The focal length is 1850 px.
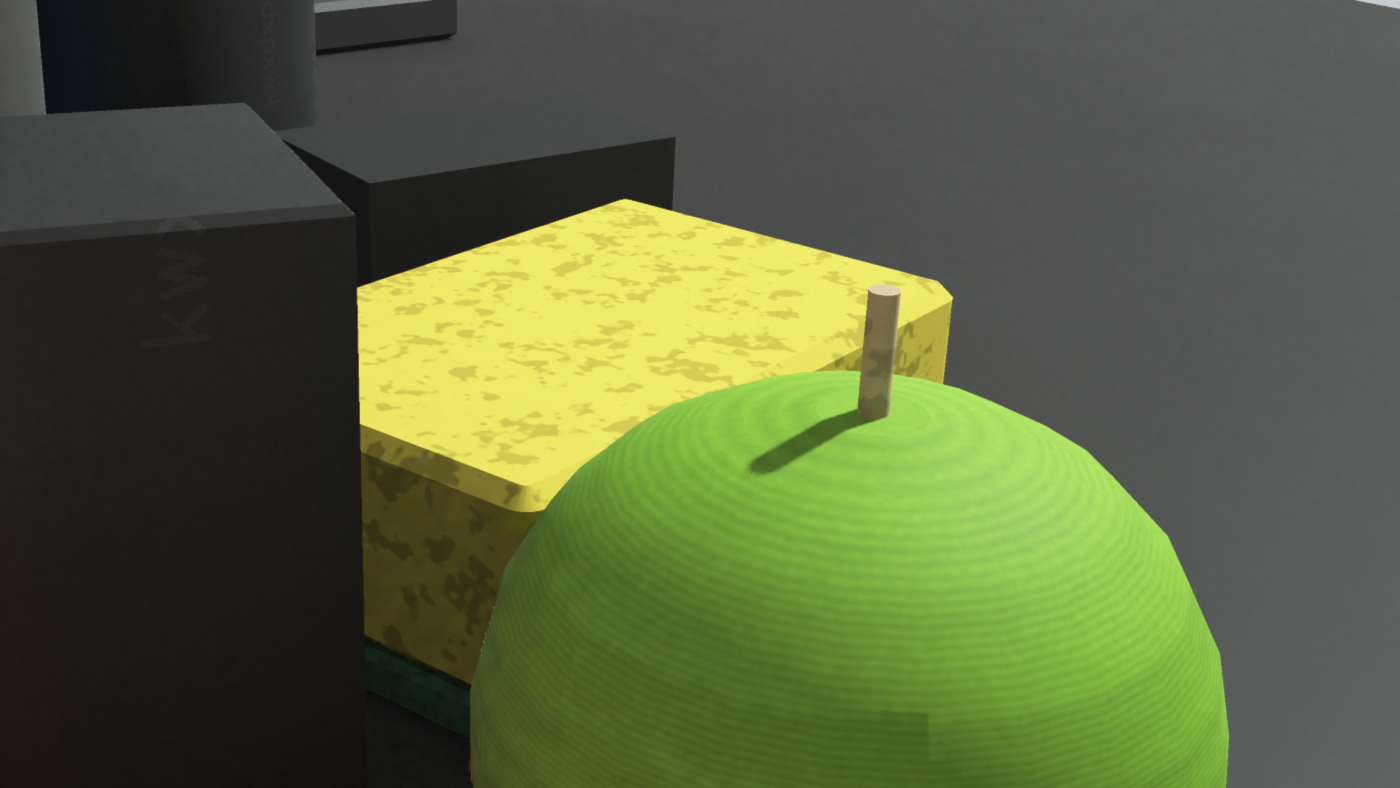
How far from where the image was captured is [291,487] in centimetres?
14.5

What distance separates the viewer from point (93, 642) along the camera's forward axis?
0.142m

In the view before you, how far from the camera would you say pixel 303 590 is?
0.148 meters

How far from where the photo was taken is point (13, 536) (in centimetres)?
13.6

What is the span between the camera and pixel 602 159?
30.8 centimetres

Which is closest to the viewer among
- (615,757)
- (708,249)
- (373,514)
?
(615,757)

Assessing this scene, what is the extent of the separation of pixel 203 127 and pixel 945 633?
7.6 cm

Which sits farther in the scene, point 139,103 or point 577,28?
point 577,28

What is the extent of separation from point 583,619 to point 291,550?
2.7cm

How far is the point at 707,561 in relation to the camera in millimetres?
132

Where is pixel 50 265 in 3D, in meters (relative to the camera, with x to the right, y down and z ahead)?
(-0.046, -0.009, 0.130)

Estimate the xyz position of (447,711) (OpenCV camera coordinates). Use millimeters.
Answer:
(-27, 34, 201)

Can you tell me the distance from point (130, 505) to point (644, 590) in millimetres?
40

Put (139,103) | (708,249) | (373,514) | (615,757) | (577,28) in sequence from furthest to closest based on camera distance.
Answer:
(577,28)
(139,103)
(708,249)
(373,514)
(615,757)

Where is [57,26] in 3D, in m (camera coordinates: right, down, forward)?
(-0.120, -0.069, 0.345)

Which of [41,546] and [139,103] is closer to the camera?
[41,546]

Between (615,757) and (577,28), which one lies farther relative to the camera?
(577,28)

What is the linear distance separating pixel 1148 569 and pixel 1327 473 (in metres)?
0.153

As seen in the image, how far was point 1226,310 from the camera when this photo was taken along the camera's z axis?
0.346m

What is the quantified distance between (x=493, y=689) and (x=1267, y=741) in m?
0.106

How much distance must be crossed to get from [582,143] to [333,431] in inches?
6.72

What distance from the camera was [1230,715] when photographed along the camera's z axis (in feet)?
0.704

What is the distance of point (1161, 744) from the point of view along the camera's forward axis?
0.133 meters
